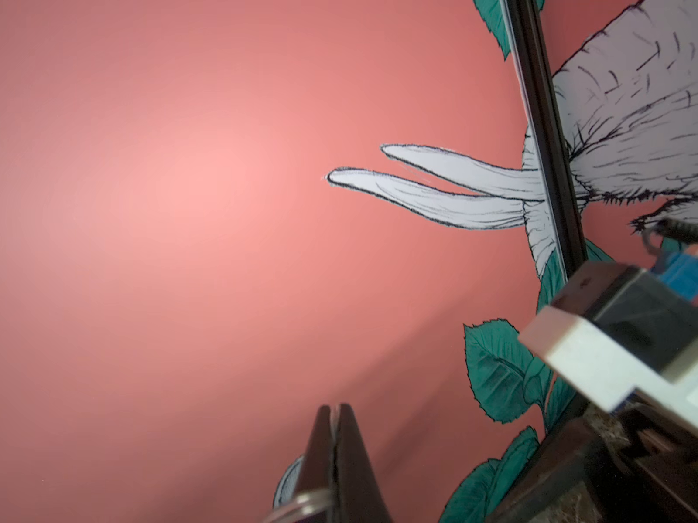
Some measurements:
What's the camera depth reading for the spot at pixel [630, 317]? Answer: roughly 10.5 cm
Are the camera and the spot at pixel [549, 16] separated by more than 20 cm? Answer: yes
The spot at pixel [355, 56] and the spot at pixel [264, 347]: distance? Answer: roughly 36.1 cm
